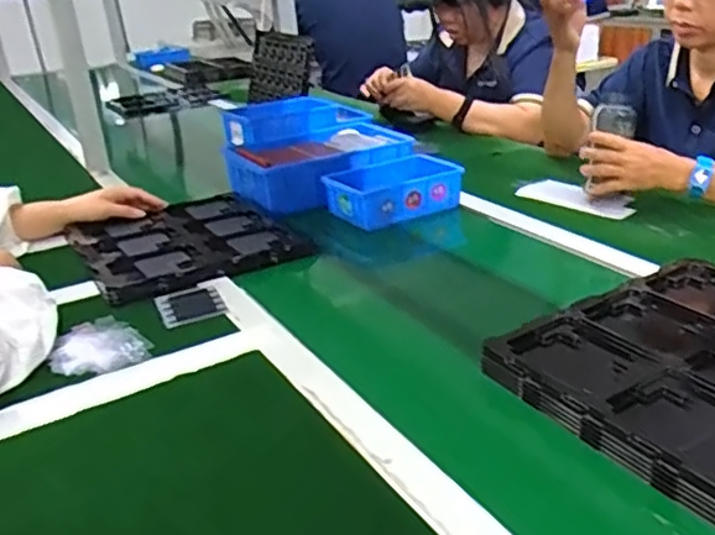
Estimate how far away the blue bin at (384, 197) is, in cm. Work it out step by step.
Endpoints: (326, 206), (463, 174)
Real size ≈ 22.6 cm
Apparent size = √((463 - 326)² + (206 - 174)²) = 141 px
Focal length ≈ 730 px
Depth = focal length × real size / apparent size = 730 × 22.6 / 141 = 117.0 cm
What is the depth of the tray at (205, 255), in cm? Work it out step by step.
Endpoints: (95, 282), (306, 237)
Real size ≈ 30.8 cm
Apparent size = √((306 - 95)² + (282 - 237)²) = 216 px
Depth = focal length × real size / apparent size = 730 × 30.8 / 216 = 104.1 cm
